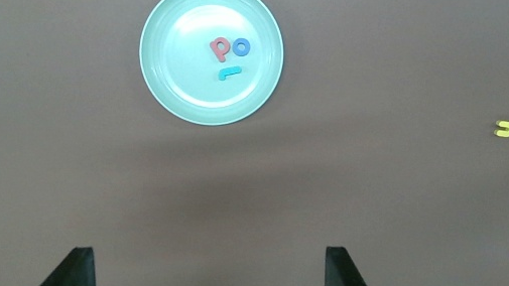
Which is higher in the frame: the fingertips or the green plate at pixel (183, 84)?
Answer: The green plate at pixel (183, 84).
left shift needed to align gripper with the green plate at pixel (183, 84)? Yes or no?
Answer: Yes.
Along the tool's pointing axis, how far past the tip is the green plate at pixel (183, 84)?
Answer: About 402 mm.
